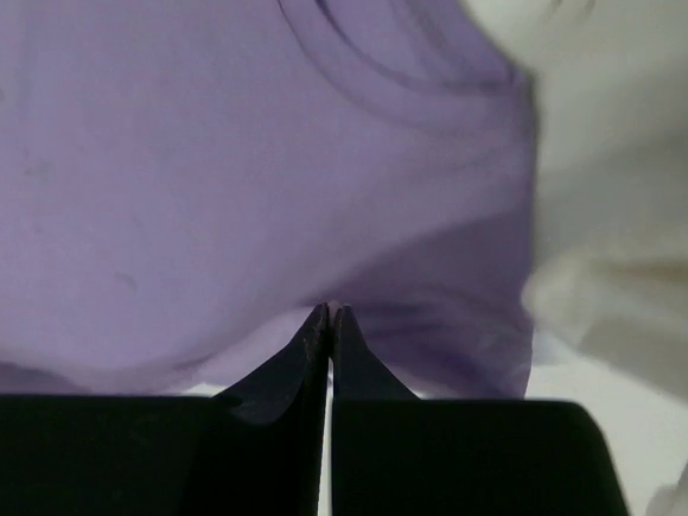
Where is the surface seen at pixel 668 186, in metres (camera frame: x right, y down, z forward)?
(0.150, -0.033, 0.211)

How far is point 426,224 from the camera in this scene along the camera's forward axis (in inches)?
10.08

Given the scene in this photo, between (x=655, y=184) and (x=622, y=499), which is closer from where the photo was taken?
(x=622, y=499)

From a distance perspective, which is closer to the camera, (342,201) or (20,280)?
(342,201)

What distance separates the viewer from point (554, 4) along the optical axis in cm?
20.4

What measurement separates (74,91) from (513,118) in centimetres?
28.4

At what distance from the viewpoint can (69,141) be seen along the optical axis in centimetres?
33.2

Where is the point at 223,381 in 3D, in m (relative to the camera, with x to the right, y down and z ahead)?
(-0.093, 0.095, 0.359)

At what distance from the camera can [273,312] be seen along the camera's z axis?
12.49 inches

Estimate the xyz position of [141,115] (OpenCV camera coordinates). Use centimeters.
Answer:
(-13.1, -9.2, 30.2)

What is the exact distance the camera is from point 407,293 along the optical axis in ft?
0.894

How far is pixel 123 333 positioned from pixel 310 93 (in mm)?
252

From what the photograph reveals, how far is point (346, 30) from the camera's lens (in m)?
0.240

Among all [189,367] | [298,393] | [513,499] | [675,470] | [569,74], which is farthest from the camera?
[189,367]

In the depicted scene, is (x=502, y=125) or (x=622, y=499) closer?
(x=622, y=499)

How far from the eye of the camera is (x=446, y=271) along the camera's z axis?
259 millimetres

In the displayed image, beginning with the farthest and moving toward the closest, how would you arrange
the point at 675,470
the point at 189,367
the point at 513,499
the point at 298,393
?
the point at 189,367 → the point at 675,470 → the point at 298,393 → the point at 513,499

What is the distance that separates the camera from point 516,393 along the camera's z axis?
0.272 metres

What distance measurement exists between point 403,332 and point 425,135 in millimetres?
118

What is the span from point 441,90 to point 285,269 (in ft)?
0.471

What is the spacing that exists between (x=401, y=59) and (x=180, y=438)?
23.5 centimetres

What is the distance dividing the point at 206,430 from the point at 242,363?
0.324 meters

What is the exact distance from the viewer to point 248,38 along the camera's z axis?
25.9cm
